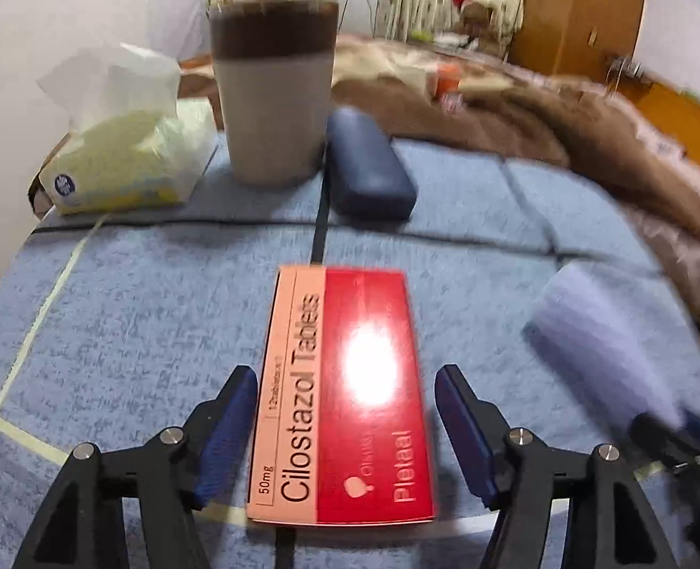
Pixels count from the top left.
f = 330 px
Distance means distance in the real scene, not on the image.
point (508, 58) to point (459, 292) dist: 261.7 cm
point (508, 58) distance from viewpoint: 180.2 cm
lens-to-point (217, 32) distance: 14.1 cm
point (426, 23) distance from lens: 173.8 cm
